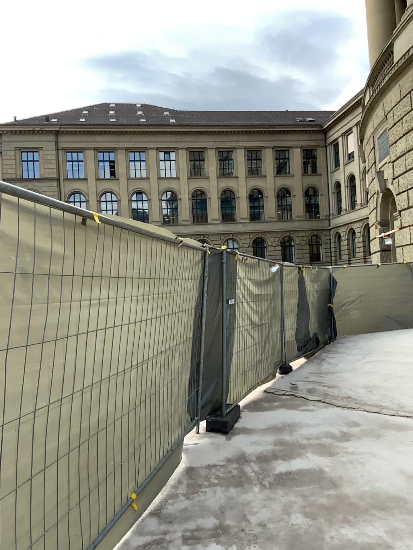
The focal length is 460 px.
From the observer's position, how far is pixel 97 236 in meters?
2.48

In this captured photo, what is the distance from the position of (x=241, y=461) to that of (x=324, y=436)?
3.59 ft

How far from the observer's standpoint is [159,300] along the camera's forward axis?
3566 mm

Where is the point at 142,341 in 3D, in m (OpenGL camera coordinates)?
(-0.46, -0.48, -3.22)

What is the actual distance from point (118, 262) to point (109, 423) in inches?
38.1

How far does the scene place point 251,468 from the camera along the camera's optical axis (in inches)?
151

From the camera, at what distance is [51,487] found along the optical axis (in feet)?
7.02

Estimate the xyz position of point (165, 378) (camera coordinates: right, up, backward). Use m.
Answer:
(-0.35, -0.88, -3.85)

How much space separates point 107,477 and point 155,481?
2.90ft

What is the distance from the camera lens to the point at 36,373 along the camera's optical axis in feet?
6.56

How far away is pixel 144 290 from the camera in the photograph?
10.5 feet

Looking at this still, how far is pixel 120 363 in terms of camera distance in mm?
2857

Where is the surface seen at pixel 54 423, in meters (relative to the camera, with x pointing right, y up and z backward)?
(-0.72, -0.70, -2.14)

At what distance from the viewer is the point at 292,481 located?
3.57 m

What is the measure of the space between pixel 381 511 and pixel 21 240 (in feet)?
9.36

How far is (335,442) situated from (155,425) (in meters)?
1.90

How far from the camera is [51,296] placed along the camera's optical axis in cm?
210
